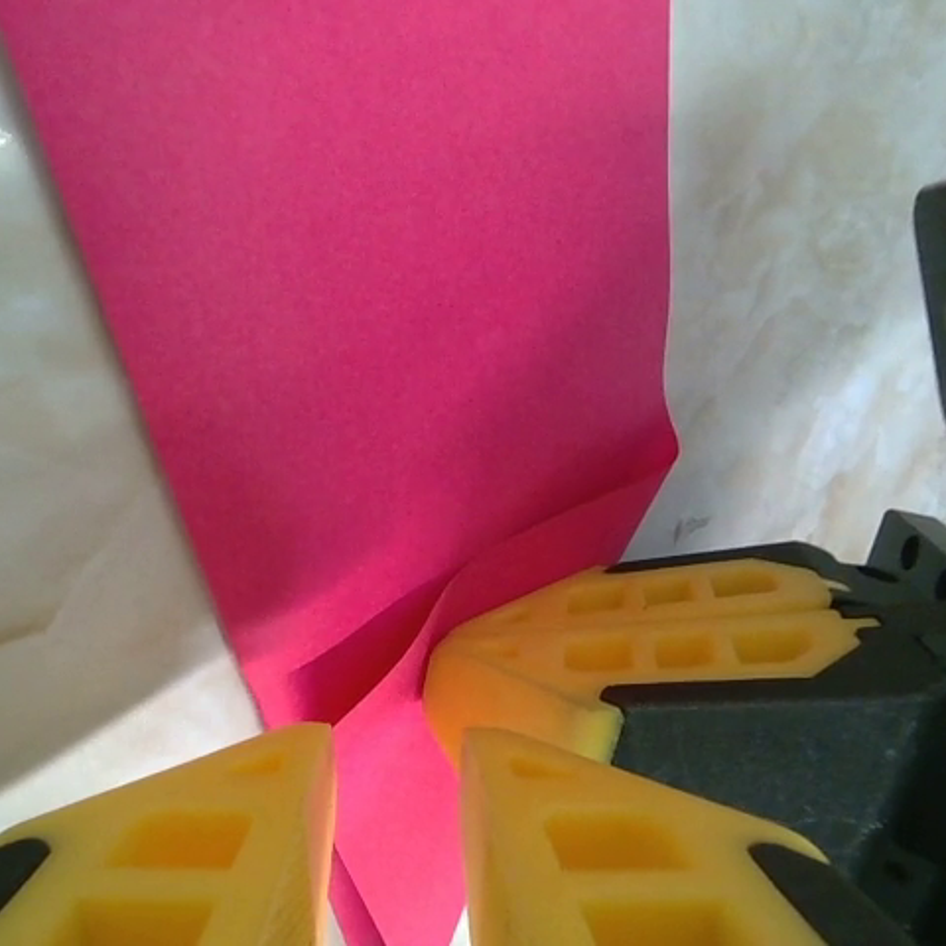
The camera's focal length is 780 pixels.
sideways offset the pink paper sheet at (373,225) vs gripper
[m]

left: 0.004 meters

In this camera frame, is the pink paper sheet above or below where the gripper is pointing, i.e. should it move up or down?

up

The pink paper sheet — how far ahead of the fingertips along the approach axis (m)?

approx. 0.031 meters

